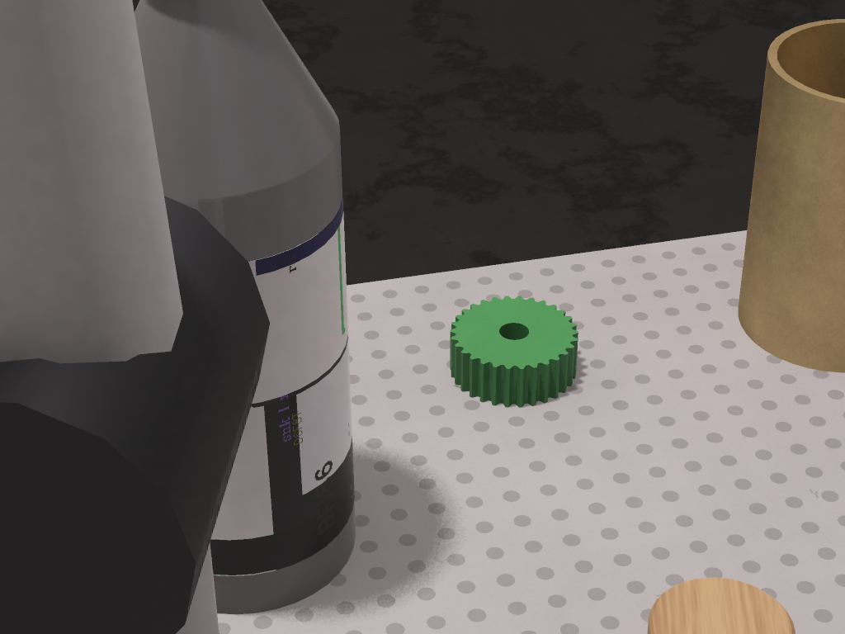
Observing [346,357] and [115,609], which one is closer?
[115,609]

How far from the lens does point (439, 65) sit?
2543mm

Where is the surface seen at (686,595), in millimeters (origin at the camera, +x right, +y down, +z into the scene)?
(71, 75, 462)

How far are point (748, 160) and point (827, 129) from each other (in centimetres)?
178.9

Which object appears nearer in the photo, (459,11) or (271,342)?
(271,342)

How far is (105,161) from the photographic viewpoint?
26.7 cm

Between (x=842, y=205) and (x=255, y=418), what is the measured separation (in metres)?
0.215

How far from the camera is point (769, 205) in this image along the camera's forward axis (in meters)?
0.578

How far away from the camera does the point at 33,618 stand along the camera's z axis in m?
0.293

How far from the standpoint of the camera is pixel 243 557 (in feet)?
1.595

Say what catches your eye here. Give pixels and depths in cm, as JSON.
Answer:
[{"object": "gear", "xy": [513, 351], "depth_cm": 57.8}]

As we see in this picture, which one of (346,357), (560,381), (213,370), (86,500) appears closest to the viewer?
(86,500)

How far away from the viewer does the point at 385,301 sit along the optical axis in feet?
2.072

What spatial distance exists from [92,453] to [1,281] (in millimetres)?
30

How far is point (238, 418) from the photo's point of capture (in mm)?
313

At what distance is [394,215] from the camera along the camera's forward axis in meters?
2.191

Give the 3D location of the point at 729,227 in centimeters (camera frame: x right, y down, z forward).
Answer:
(38.6, -11.2, 216.2)

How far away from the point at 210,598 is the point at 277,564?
158mm
